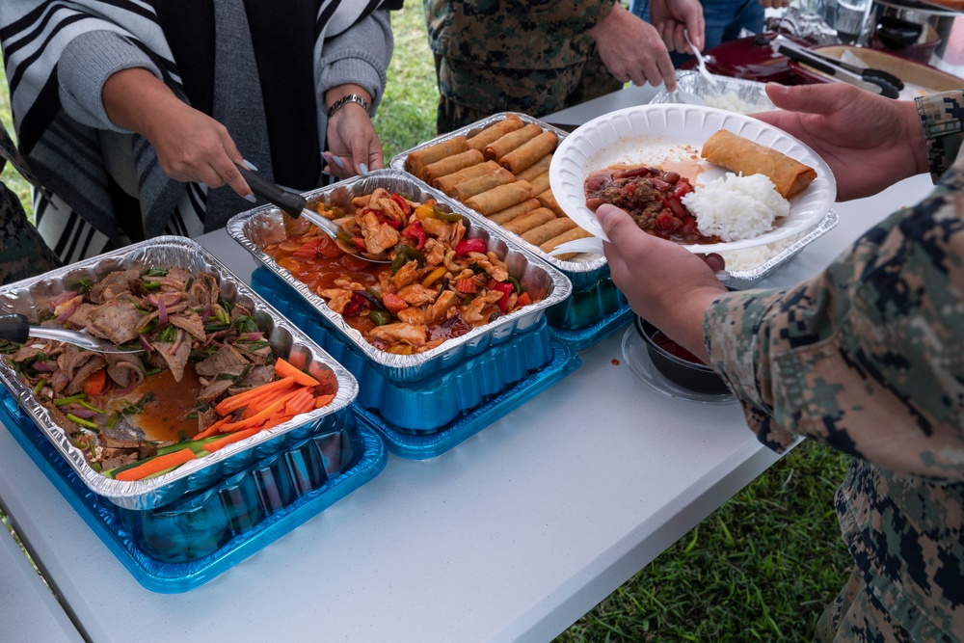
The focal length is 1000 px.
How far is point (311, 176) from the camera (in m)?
1.321
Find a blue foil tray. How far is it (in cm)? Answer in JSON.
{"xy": [439, 392], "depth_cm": 93.7}
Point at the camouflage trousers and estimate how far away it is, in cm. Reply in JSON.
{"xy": [514, 89], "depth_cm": 160.3}
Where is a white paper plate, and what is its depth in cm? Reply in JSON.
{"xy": [680, 147], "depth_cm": 112.7}
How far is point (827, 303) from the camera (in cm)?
65.6
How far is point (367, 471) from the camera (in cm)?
91.3
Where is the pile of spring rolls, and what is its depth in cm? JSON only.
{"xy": [501, 179], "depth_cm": 120.7}
